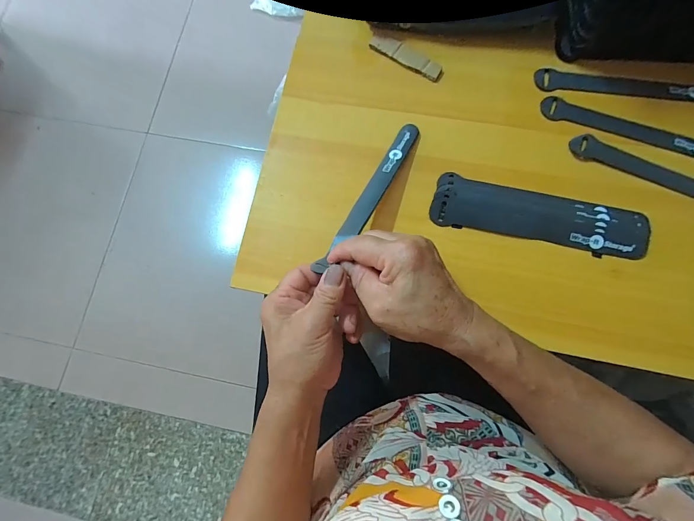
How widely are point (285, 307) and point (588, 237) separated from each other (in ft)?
0.943

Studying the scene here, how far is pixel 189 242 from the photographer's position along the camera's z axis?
88.9 cm

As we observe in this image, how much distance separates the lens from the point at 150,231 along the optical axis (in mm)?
852

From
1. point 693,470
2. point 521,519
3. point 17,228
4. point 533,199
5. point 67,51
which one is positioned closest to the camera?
point 521,519

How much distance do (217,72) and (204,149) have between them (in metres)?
0.220

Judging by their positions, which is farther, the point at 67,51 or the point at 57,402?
the point at 67,51

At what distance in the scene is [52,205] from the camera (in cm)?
111.5

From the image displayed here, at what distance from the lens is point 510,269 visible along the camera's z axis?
31.8cm

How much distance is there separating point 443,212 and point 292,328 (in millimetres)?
186

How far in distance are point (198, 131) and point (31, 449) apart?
2.971 ft

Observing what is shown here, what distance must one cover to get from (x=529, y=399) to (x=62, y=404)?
1.053 meters

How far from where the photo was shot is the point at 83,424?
31.99 inches

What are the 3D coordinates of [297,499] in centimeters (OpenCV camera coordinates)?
(-3.9, 18.9, 26.5)

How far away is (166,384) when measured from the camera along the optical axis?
2.636 ft

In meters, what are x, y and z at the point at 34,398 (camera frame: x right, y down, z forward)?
(-0.780, 0.345, 0.837)

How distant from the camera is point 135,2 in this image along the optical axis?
1369 mm

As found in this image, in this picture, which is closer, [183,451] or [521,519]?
[521,519]

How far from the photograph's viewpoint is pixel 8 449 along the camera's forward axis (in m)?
0.813

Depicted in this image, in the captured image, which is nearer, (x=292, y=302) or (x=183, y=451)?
(x=292, y=302)

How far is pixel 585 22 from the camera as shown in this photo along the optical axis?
1.077 ft

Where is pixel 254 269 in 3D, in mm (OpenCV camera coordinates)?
(-92, 9, 334)

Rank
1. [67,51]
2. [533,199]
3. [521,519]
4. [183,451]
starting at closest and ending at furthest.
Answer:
1. [521,519]
2. [533,199]
3. [183,451]
4. [67,51]

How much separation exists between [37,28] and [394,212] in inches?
63.94
